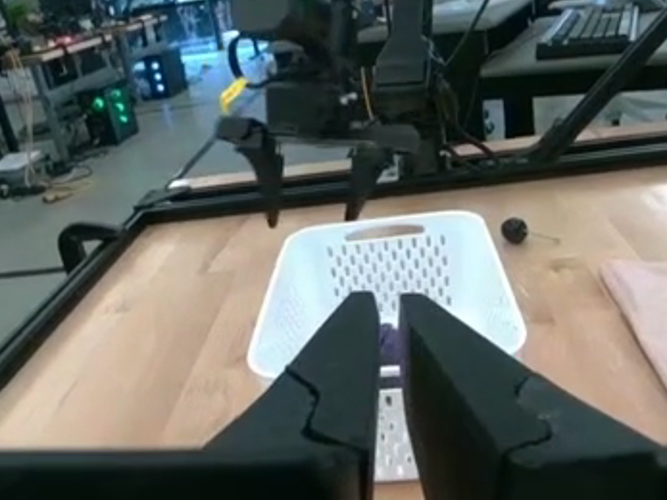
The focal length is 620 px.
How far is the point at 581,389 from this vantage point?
0.404m

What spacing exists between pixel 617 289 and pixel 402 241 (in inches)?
6.94

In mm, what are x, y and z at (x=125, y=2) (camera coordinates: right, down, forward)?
(-1611, -1918, 4723)

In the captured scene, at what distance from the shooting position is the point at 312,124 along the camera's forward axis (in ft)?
1.696

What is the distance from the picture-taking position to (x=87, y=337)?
0.569m

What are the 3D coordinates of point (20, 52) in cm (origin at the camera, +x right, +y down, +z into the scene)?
(-186.6, -117.3, 363.3)

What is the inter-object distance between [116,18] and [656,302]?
5015 mm

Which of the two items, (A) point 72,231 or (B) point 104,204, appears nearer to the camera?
(A) point 72,231

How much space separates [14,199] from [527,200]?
3.866 metres

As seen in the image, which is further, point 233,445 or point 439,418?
point 439,418

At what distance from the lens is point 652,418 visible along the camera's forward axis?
0.372 meters

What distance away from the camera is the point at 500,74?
1.045m

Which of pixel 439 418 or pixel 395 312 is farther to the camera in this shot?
pixel 395 312

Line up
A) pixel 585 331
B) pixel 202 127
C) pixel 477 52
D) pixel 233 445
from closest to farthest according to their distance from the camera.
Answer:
pixel 233 445
pixel 585 331
pixel 477 52
pixel 202 127

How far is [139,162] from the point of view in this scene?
3.999 meters

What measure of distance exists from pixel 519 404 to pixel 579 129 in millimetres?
733

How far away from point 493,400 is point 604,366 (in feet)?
1.294

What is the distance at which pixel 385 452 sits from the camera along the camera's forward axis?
0.371 metres

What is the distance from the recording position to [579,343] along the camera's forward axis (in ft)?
1.470

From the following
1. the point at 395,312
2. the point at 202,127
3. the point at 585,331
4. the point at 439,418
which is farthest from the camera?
the point at 202,127

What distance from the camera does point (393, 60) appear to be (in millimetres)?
592

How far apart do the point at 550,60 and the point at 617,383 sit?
759 mm

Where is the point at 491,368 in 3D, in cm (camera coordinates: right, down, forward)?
(1.9, 1.4, 7.7)
